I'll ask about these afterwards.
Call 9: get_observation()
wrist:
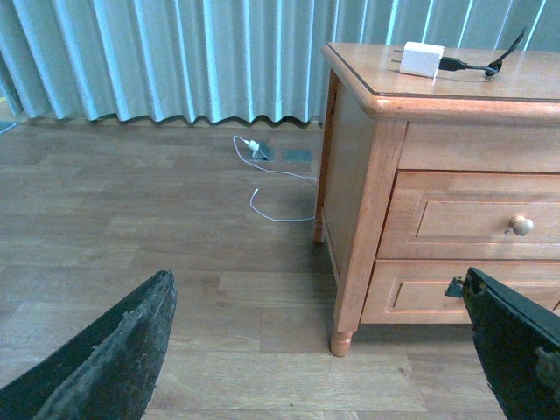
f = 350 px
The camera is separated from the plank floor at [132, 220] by 40.9 inches.
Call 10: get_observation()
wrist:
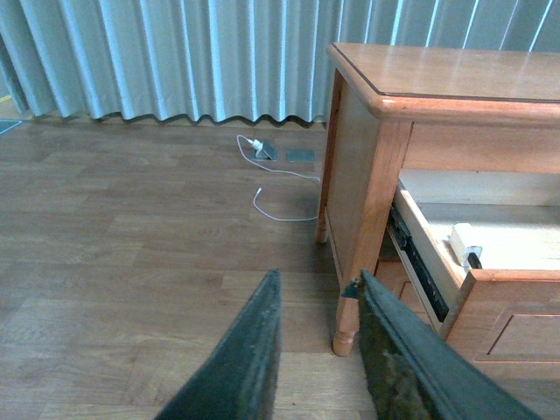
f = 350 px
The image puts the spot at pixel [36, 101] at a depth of 65.5 inches.
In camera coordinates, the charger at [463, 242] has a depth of 17.3 inches.
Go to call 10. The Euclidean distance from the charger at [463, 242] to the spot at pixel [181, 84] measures 60.2 inches.
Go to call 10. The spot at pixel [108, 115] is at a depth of 67.8 inches.
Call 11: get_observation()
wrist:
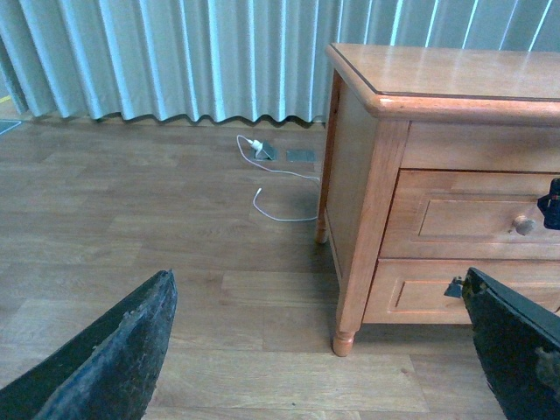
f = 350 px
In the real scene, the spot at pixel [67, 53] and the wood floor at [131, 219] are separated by 40.4 inches, point to point.
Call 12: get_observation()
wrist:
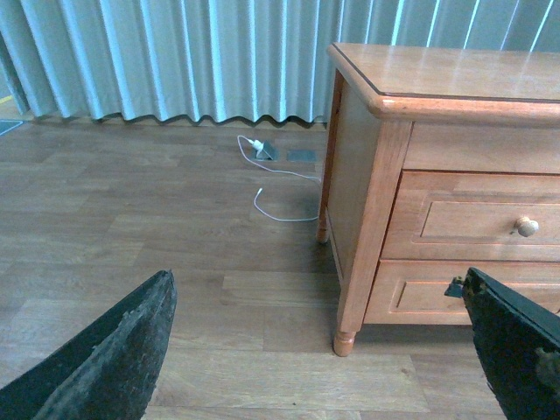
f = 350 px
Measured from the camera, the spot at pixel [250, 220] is 41.5 inches away.
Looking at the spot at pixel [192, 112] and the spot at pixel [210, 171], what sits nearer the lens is the spot at pixel [210, 171].
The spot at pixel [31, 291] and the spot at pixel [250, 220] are 22.6 inches apart.
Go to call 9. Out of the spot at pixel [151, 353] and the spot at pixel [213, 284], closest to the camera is the spot at pixel [151, 353].
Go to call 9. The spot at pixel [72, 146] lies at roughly 57.4 inches from the camera.
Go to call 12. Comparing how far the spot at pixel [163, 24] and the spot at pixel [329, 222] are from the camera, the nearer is the spot at pixel [329, 222].
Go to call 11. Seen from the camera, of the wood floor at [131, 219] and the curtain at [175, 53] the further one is the curtain.
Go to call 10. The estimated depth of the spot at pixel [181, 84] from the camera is 64.4 inches.
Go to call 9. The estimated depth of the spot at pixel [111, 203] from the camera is 43.7 inches.
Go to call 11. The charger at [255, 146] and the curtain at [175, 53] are 22.8 inches apart.
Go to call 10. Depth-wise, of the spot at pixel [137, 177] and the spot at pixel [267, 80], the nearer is the spot at pixel [137, 177].
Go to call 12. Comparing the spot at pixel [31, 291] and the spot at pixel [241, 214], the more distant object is the spot at pixel [241, 214].
